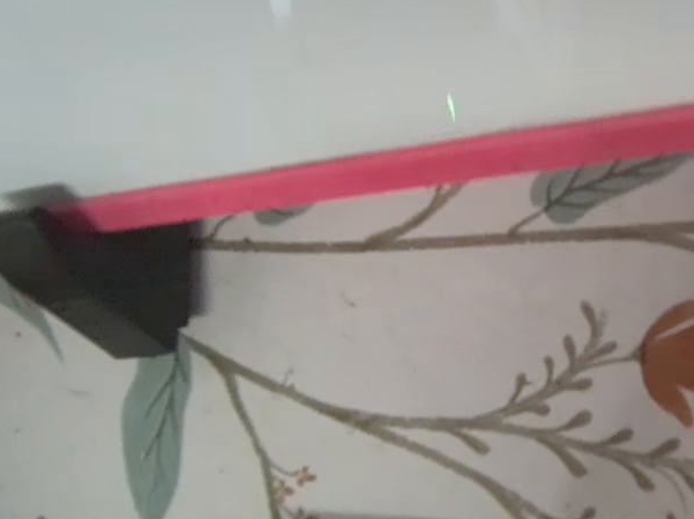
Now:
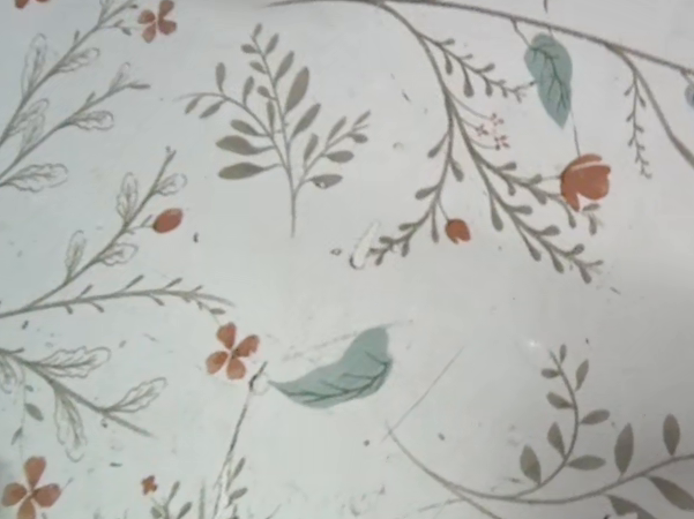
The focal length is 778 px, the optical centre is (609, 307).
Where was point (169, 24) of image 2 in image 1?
out of view
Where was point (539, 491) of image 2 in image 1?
out of view
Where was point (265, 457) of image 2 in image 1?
out of view
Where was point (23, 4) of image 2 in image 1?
out of view
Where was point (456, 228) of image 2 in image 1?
out of view
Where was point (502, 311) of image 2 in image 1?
out of view
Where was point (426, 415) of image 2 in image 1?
out of view
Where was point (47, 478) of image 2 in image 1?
out of view
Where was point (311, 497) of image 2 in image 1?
out of view
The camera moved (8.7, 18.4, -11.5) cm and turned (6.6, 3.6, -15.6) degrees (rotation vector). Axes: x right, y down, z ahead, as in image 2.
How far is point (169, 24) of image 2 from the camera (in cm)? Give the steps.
Same point in image 1: out of view, so can't triangulate
Depth by eye ≈ 20.8 cm
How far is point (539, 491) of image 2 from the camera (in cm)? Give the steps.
Same point in image 1: out of view, so can't triangulate
Depth by eye ≈ 15.7 cm
